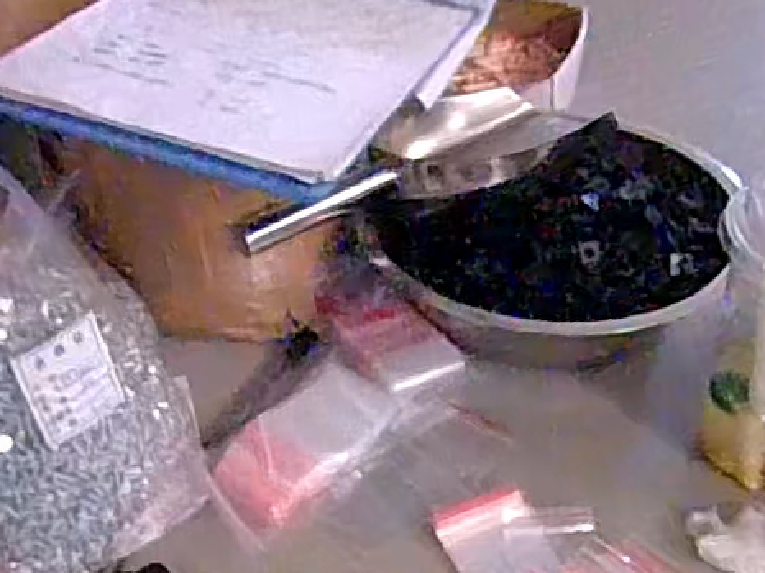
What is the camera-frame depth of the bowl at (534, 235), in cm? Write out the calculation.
Edge pixels: (412, 304), (740, 178)
Physical size across the line of sight ~ 22.6 cm
Apparent size = sqrt((740 - 412)**2 + (304 - 178)**2) = 351 px
Focal length ~ 920 px
Depth = focal length * physical size / apparent size = 920 * 22.6 / 351 = 59.2 cm
